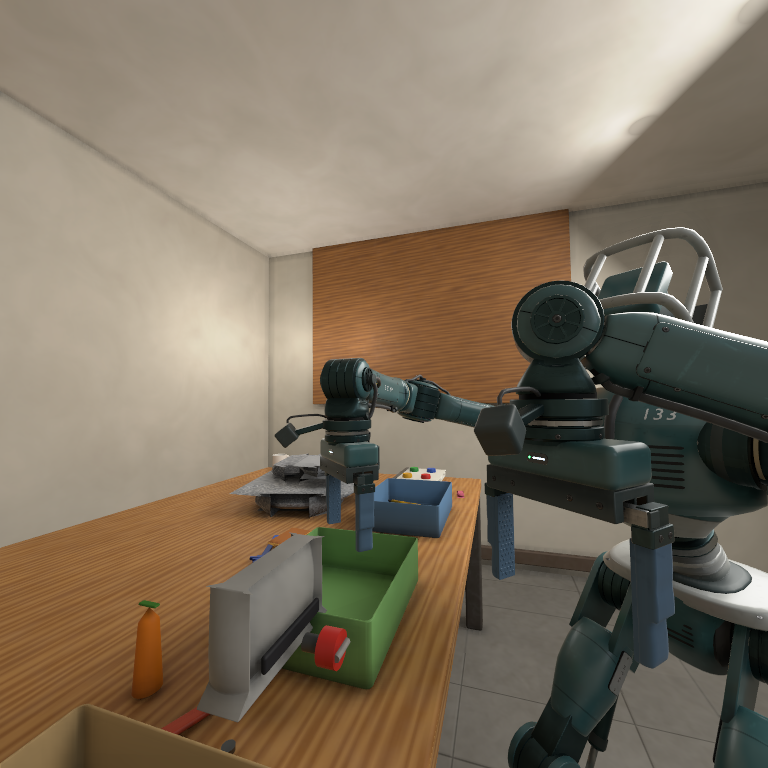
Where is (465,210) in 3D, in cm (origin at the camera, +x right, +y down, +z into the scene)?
(54.1, -115.1, 234.9)

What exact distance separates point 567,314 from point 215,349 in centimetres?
258.7

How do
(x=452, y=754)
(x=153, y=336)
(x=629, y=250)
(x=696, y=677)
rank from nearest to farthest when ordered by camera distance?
(x=452, y=754), (x=696, y=677), (x=153, y=336), (x=629, y=250)

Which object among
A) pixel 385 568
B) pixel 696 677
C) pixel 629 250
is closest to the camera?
pixel 385 568

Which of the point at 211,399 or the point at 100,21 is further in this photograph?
the point at 211,399

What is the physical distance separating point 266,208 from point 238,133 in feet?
2.140

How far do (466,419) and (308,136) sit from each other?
1631mm

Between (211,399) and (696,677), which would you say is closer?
(696,677)

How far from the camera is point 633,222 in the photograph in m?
2.266

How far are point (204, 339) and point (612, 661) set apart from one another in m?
2.511

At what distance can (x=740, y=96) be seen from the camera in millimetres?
1478

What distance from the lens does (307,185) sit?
205.8 cm

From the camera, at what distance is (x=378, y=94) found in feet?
4.756

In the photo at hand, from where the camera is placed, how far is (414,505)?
3.665 feet

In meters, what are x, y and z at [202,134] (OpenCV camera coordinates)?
(-0.849, -1.168, 1.656)

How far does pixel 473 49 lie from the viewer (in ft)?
4.157

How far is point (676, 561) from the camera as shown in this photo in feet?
2.208

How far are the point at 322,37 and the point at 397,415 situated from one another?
207.3cm

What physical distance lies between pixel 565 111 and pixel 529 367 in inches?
73.49

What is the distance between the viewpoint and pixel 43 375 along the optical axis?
5.014ft

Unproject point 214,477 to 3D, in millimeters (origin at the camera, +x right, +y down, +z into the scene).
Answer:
(-1167, 644, 2437)

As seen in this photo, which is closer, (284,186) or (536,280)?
(284,186)

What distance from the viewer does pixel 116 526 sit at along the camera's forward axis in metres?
1.232
